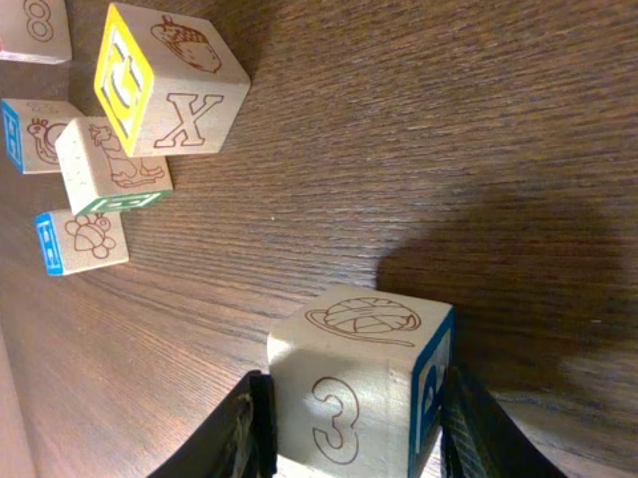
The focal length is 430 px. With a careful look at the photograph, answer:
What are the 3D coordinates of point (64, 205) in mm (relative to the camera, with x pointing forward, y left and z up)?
(292, 166, 22)

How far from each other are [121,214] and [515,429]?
0.685ft

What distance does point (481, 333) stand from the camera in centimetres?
9.2

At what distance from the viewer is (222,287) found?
166 millimetres

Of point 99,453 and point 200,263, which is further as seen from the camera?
point 99,453

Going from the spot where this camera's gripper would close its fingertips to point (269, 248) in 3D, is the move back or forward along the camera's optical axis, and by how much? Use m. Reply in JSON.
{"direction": "forward", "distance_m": 0.046}

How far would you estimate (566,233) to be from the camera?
0.248ft

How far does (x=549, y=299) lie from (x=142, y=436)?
0.262 m

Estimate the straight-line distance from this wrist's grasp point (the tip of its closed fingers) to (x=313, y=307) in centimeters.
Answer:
2.0

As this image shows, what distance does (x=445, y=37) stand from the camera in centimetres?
8.6

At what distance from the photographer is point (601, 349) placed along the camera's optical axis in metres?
0.075

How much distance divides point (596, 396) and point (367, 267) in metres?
0.057

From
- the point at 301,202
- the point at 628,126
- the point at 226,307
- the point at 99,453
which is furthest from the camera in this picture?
the point at 99,453

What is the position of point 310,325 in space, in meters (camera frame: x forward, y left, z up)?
(0.093, 0.002, -0.019)

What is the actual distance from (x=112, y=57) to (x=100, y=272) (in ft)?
0.564

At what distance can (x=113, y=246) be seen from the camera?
220 millimetres

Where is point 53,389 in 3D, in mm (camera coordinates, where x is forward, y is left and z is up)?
(427, 253, -145)

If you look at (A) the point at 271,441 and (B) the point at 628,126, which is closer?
(B) the point at 628,126

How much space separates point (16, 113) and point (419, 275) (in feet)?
0.697

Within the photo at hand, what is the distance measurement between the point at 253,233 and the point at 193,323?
6.6 centimetres

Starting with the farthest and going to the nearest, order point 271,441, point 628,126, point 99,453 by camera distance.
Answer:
point 99,453, point 271,441, point 628,126

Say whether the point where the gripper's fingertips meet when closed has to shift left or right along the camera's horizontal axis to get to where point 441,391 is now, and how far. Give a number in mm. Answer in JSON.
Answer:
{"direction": "right", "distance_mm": 21}

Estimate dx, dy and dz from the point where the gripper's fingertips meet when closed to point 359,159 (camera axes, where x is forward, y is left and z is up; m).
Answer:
(0.013, -0.005, 0.054)

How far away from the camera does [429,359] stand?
0.269ft

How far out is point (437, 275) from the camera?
0.318 ft

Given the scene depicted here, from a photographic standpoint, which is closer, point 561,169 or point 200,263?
point 561,169

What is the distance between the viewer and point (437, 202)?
94 mm
